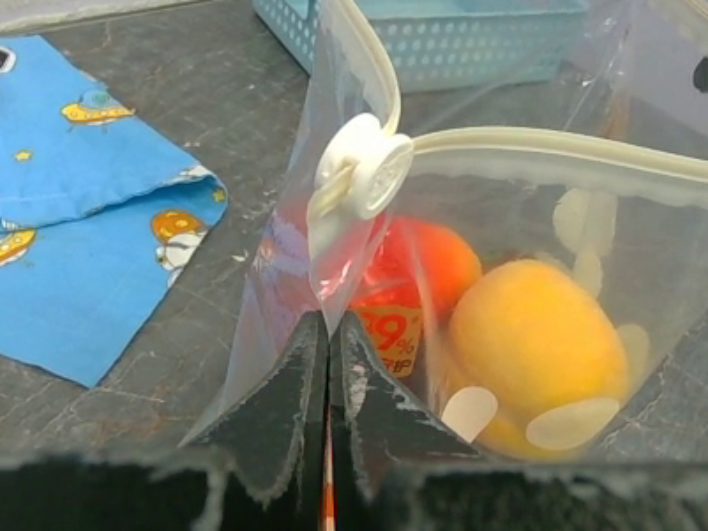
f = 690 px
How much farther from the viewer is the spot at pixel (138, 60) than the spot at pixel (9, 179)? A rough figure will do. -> It's 156 millimetres farther away.
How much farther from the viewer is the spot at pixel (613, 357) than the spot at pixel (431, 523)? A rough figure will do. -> It's 182 millimetres farther away.
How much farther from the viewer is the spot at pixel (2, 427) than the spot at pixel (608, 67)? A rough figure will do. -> It's 69 millimetres farther away.
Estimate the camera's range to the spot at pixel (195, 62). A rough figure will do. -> Roughly 608 millimetres from the viewpoint.
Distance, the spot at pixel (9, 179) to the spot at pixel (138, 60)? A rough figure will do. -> 202 millimetres
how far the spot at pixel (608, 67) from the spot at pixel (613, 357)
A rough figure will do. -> About 109 millimetres, straight-line.
